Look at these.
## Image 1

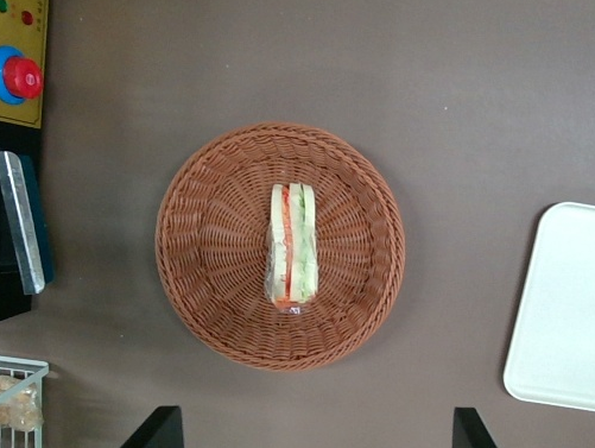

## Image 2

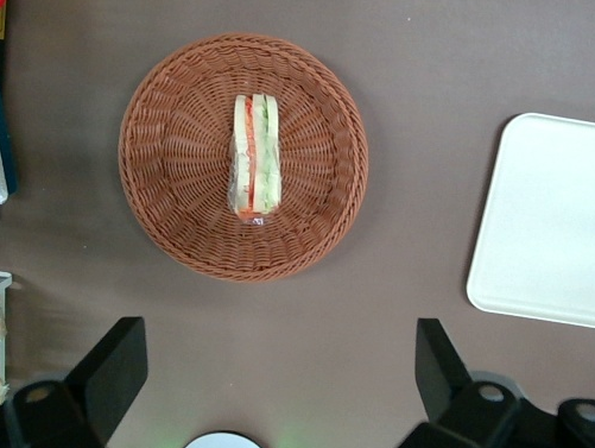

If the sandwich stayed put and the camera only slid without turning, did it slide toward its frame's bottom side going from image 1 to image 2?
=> yes
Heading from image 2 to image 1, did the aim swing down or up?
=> up
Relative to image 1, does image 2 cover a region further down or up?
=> down
